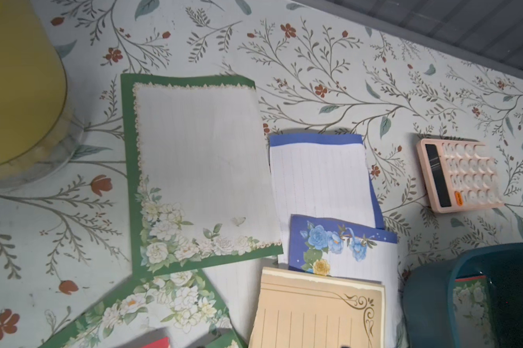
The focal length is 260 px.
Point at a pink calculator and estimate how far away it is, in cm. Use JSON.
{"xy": [457, 163], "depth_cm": 32.6}
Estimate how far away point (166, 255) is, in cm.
21.1
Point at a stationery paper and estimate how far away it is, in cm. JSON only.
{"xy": [199, 179], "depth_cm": 23.5}
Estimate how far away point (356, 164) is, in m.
0.28
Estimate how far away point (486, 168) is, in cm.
35.0
